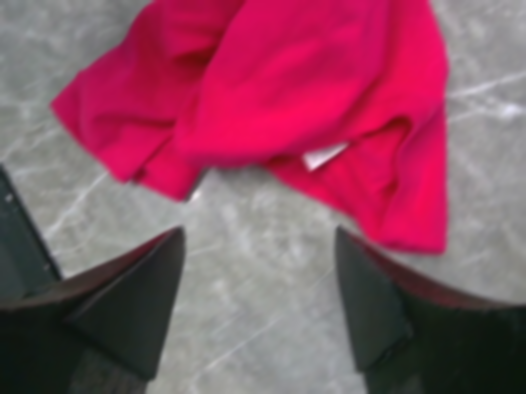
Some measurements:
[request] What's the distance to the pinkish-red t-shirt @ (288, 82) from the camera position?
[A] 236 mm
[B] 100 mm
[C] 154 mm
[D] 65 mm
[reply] A
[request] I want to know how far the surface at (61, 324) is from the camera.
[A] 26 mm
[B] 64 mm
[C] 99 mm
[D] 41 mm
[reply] B
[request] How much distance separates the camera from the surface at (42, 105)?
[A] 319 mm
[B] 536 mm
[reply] A
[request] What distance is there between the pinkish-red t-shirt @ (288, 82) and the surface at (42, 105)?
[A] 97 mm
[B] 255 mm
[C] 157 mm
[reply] B
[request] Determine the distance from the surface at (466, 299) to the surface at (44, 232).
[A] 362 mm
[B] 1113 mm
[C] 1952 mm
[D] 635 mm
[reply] A
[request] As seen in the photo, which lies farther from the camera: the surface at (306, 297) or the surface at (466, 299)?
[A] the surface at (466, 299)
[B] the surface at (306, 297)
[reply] B
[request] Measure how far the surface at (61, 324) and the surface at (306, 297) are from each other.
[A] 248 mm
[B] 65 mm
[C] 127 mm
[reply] A
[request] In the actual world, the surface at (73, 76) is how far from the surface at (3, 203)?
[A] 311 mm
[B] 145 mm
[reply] B
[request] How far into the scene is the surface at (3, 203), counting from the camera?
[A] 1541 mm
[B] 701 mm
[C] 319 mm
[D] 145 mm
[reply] C
